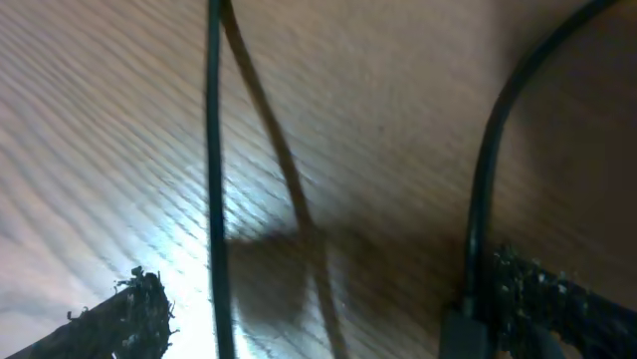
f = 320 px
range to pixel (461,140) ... 10.0 centimeters
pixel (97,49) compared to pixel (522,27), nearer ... pixel (522,27)
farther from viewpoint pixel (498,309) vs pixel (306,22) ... pixel (306,22)
